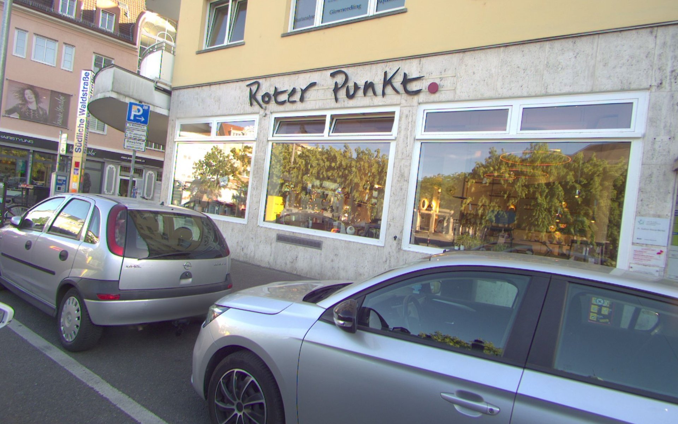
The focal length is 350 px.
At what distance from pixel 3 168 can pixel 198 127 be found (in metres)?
24.3

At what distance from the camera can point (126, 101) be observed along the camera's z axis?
9.33m

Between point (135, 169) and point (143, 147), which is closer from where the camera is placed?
point (143, 147)

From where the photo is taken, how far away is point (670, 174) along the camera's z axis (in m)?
4.59

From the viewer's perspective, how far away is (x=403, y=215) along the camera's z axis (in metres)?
6.43

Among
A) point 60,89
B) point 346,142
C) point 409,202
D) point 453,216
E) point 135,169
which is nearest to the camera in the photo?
point 409,202

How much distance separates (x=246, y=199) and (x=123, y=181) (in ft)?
82.4

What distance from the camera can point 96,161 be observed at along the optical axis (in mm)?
23563

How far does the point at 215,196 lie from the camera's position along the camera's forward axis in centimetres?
939

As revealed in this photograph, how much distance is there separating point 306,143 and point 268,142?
1118 mm

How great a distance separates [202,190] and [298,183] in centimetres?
1008

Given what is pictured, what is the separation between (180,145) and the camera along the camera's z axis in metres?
10.2

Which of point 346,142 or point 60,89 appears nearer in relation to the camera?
point 346,142

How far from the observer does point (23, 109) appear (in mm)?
21074

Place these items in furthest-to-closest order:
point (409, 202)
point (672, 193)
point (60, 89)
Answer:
point (60, 89)
point (409, 202)
point (672, 193)

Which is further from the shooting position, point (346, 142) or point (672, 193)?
point (346, 142)

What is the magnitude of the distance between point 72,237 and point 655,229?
23.6ft

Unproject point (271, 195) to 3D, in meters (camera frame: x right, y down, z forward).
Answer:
(-1.69, -0.61, 8.47)

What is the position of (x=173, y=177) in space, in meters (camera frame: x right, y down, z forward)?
(-4.80, -1.23, 10.03)

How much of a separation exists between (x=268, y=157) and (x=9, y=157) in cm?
2250

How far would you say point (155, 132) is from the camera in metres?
13.2

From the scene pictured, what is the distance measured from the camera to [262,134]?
326 inches

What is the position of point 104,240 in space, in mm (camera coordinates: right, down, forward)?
(-2144, 169, 3167)
